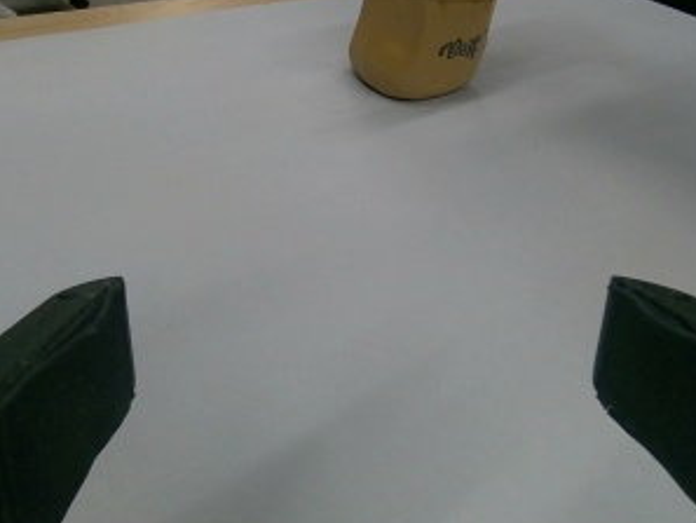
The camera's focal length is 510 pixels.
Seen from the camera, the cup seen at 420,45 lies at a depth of 30 cm.
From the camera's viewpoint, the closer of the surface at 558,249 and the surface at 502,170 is the surface at 558,249.
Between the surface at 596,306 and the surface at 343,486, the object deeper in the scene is the surface at 596,306.
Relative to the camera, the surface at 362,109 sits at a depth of 31 cm.
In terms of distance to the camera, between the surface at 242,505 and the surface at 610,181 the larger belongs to the surface at 610,181.
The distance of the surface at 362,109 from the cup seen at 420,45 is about 5 cm.
